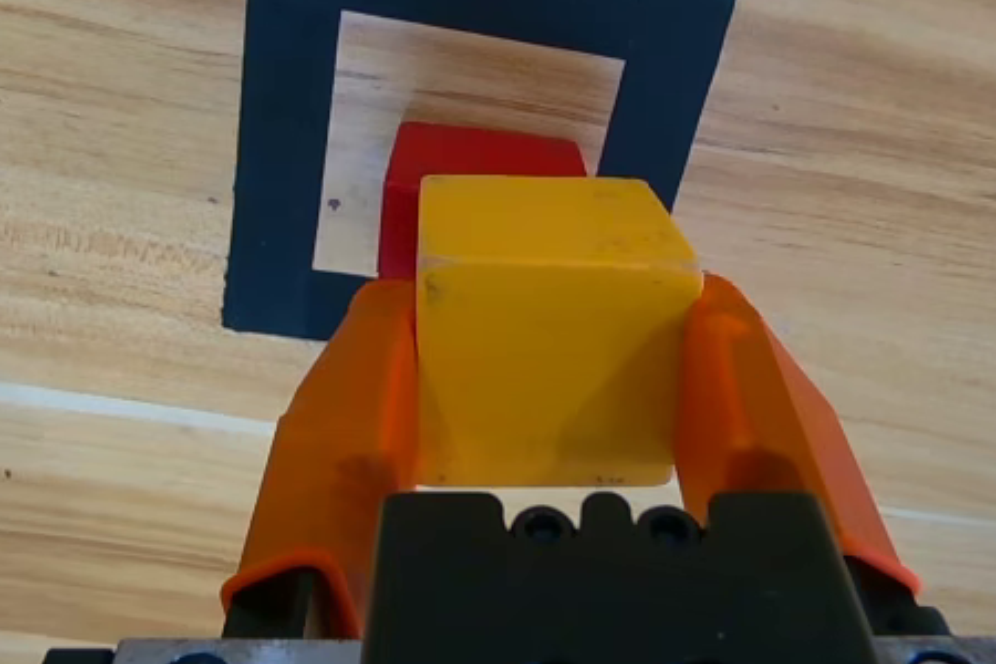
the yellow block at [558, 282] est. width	4 cm
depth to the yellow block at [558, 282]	12 cm
